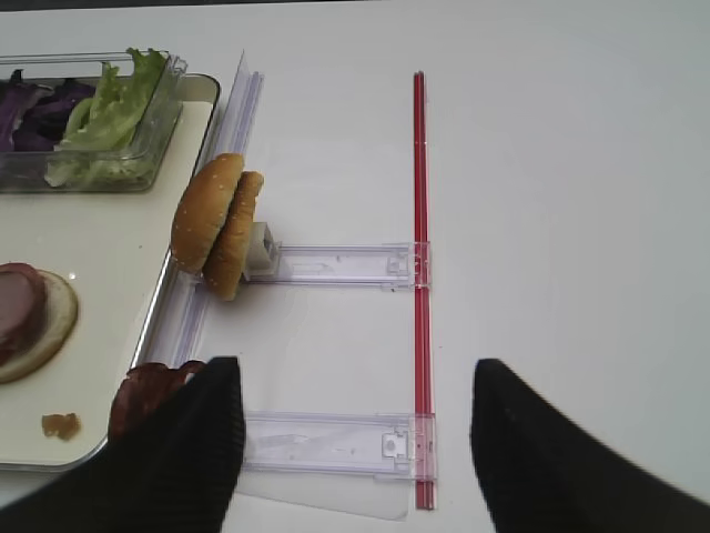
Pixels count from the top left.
Comparing the surface at 308,259 with the surface at 350,484, the nearer to the camera is the surface at 350,484.
The surface at 4,209 sits deeper in the scene than the surface at 41,512, by 39.6 cm.
The segment joining the surface at 4,209 and the surface at 272,399 has a length of 29.7 cm.
Depth-wise, of the surface at 275,454 and the surface at 366,120, the nearer is the surface at 275,454.
From the lens, the surface at 272,399 is about 35.0 cm away.
Taking depth into account, the surface at 366,120 and the surface at 350,484 are 31.6 cm apart.
Measured point to point, the surface at 275,454 and the surface at 41,512 are 28.1 cm apart.
